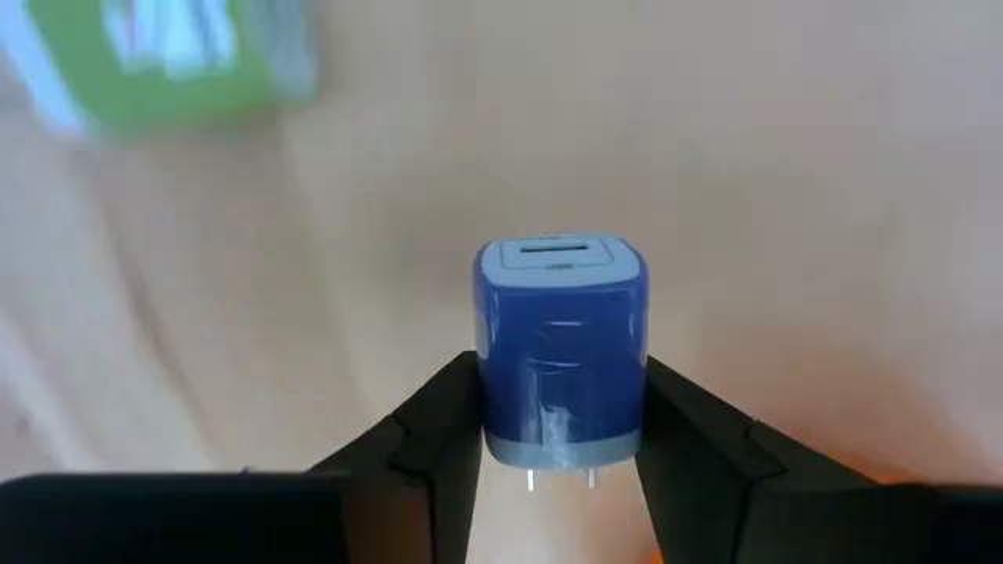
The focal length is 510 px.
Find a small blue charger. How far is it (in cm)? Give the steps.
Location: (558, 282)
Endpoints: (560, 236), (566, 469)
Apparent size = sqrt((566 - 560)^2 + (469 - 236)^2) = 233 px
Actual size: about 4.0 cm
Distance from the camera = focal length * actual size / apparent size = 510 * 4.0 / 233 = 8.8 cm
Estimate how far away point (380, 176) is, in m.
0.120
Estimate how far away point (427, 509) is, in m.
0.058
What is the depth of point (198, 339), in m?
0.133
